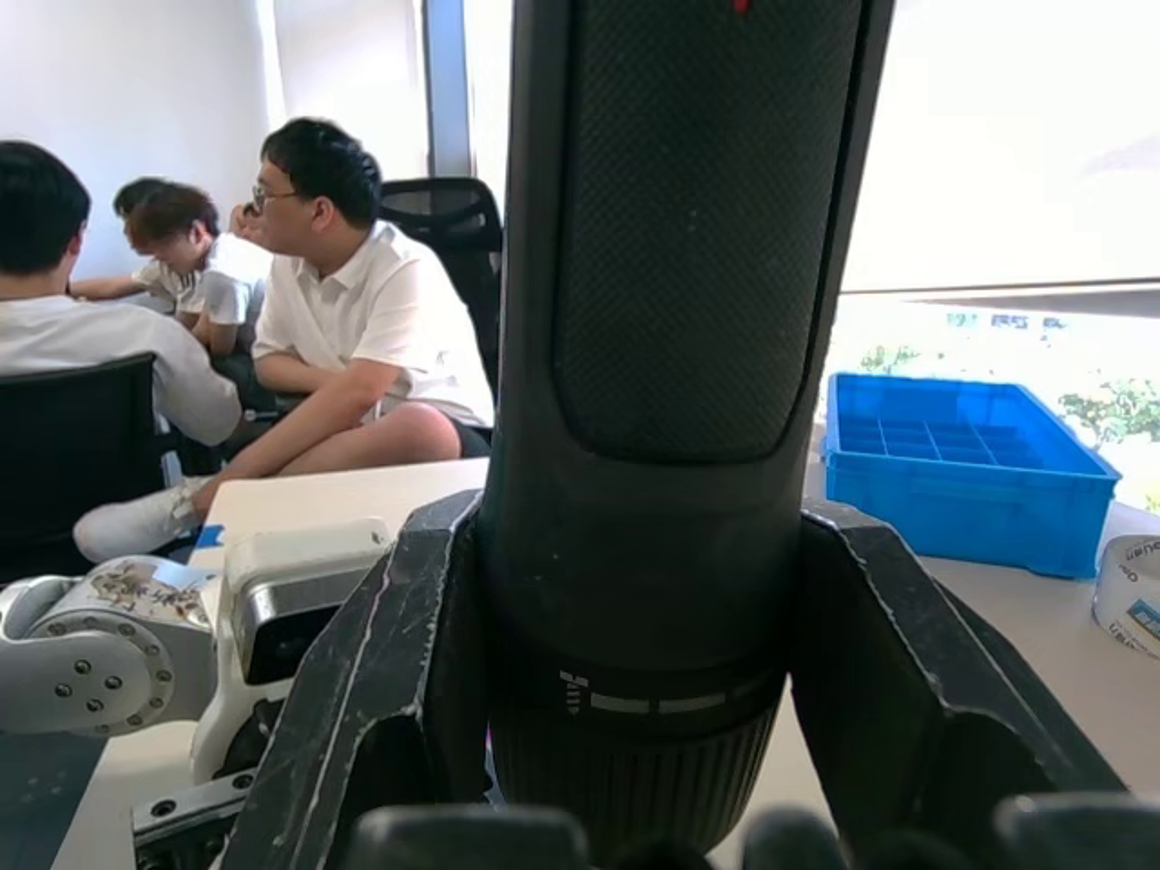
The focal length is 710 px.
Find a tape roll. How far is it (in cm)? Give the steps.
Position in the image: (1126, 608)
Edge pixels: (1126, 537), (1126, 644)
Size in pixels = 644 - 537 = 107 px
Physical size ~ 6.7 cm
Distance from the camera = focal length * physical size / size in pixels = 710 * 6.7 / 107 = 44.5 cm
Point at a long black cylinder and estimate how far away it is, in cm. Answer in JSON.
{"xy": [691, 135], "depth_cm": 5.7}
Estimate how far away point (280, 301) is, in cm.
139.9
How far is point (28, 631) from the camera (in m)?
0.264
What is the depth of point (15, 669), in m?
0.255
